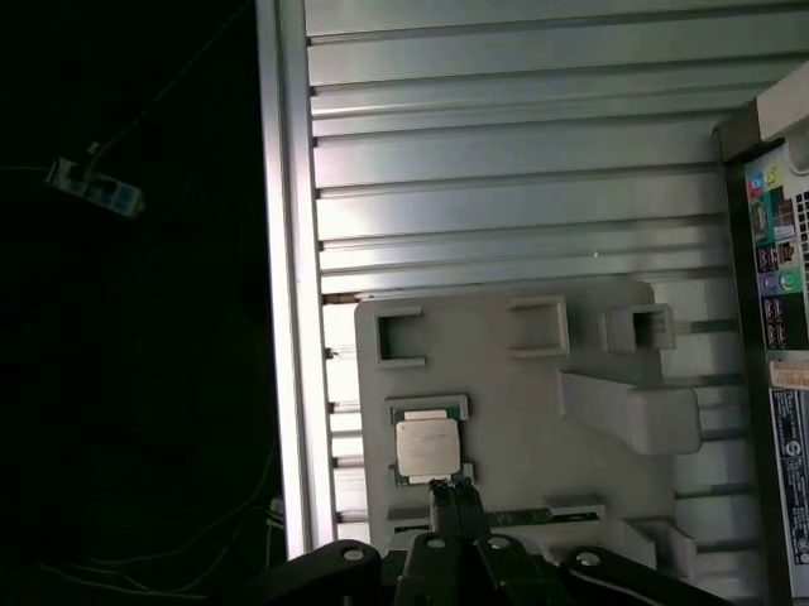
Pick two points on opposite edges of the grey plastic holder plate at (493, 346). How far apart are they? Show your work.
Actual size ≈ 15.7 cm
Edges: (499, 289), (522, 508)
Size in the image = sqrt((522 - 499)^2 + (508 - 289)^2) = 220 px
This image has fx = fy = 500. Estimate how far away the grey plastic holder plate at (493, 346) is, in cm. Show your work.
Depth = focal length * actual size / size in the image = 500 * 15.7 / 220 = 35.7 cm
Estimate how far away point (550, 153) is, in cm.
37.2
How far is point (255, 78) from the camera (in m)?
1.210
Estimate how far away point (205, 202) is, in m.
1.201
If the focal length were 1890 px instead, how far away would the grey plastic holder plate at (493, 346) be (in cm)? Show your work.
Depth = focal length * actual size / size in the image = 1890 * 15.7 / 220 = 134.9 cm
